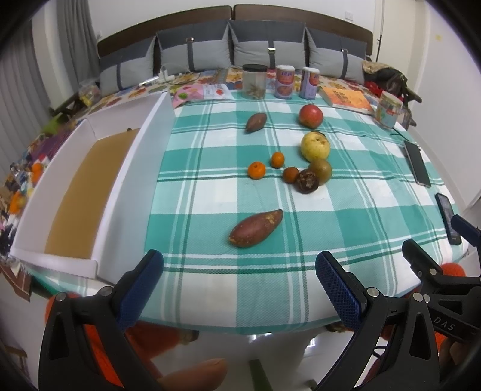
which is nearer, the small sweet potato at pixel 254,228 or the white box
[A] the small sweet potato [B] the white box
B
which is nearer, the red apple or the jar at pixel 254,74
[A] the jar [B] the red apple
B
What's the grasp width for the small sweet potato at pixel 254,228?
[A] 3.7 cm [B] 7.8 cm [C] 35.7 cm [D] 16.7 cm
A
